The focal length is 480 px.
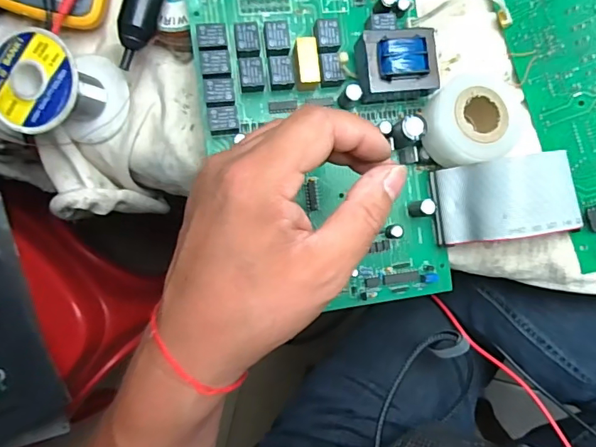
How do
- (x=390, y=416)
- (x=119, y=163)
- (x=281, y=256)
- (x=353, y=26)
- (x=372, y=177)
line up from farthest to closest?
(x=390, y=416), (x=119, y=163), (x=353, y=26), (x=372, y=177), (x=281, y=256)

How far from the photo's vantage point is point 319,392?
475 millimetres

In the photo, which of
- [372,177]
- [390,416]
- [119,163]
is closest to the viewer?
[372,177]

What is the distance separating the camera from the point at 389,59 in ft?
0.995

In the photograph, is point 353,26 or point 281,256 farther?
point 353,26

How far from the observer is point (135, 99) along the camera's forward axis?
37.2 cm

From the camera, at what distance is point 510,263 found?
1.140 ft

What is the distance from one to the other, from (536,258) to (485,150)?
9.6 centimetres

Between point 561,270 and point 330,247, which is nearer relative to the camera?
point 330,247

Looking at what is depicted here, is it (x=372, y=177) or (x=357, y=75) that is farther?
(x=357, y=75)

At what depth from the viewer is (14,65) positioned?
31.9 centimetres

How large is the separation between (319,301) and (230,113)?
0.158m

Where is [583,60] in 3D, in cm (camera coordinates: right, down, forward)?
(18.9, -10.8, 30.9)

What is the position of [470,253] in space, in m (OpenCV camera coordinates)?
(0.127, 0.022, 0.349)

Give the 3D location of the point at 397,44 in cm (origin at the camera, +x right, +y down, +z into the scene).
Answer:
(6.4, -11.5, 30.7)

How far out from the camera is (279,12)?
0.330 m

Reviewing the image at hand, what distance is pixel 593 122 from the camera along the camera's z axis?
312 mm

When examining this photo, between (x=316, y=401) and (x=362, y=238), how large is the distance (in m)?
0.305

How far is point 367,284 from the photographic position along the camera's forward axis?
33.6 cm

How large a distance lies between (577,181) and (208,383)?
276 millimetres

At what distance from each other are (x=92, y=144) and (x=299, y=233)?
0.244 metres

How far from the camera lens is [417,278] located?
0.342 metres
